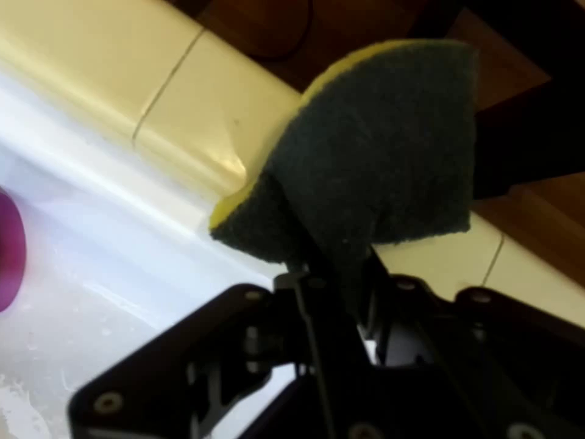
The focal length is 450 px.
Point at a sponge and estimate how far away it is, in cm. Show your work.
Pixel: (376, 140)
Endpoints: (319, 247), (471, 50)
Span in the image = √((471 − 319)² + (247 − 50)²) = 249 px
Real span ≈ 6.8 cm
Depth = focal length × real span / span in the image = 450 × 6.8 / 249 = 12.3 cm
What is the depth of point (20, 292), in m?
0.32
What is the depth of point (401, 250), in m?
0.18
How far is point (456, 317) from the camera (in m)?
0.10
